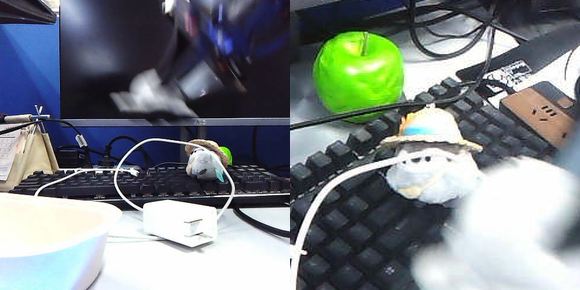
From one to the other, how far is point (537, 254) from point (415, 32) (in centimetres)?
48.1

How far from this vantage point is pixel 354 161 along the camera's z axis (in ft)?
1.398

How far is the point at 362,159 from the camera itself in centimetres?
42.7

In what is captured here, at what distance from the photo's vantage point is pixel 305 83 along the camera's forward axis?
0.544 meters

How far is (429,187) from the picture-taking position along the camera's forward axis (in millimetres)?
379

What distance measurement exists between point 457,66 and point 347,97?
0.662 ft

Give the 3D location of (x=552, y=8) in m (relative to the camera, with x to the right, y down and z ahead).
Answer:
(0.162, -0.188, 0.722)

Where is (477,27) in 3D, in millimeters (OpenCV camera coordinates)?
(56, -156, 702)

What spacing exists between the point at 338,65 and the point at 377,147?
0.101 m

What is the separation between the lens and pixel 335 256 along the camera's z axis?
14.06 inches

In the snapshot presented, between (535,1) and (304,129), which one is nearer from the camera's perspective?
(304,129)

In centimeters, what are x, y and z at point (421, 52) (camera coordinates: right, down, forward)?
(-1.5, -10.9, 62.3)

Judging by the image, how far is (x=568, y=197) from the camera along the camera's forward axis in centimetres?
20.7

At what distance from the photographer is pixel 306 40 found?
608 millimetres

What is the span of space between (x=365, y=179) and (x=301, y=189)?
0.047 metres

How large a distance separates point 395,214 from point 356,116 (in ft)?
0.421

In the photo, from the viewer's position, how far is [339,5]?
2.137 feet

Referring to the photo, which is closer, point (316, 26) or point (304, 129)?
point (304, 129)

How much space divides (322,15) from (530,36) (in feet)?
0.872

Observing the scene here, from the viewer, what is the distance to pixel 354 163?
42.5 centimetres
